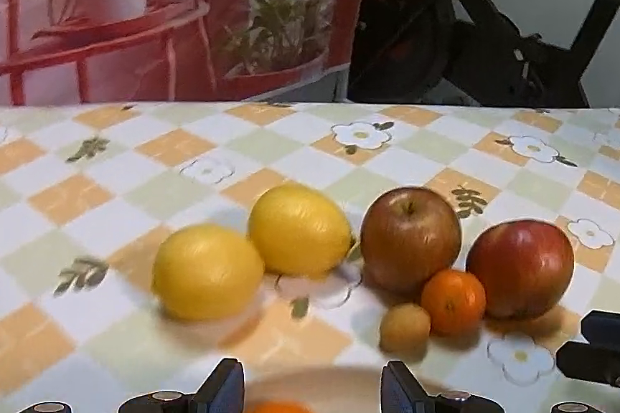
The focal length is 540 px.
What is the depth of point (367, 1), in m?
1.393
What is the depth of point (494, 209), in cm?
41.9
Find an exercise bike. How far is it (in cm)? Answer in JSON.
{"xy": [413, 41], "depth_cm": 137.7}
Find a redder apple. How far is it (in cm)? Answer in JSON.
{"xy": [521, 261], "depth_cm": 29.4}
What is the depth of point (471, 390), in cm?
28.0
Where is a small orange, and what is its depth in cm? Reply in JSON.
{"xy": [453, 297], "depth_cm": 29.3}
